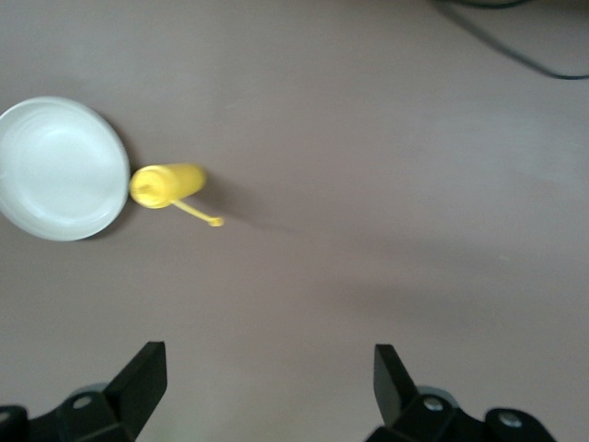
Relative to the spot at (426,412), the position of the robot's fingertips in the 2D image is higher.
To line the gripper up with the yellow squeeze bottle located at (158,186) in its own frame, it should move 13 centimetres to the left and 7 centimetres up.
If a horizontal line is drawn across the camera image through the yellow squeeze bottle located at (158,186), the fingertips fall below it.
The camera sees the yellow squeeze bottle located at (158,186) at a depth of 38 centimetres.
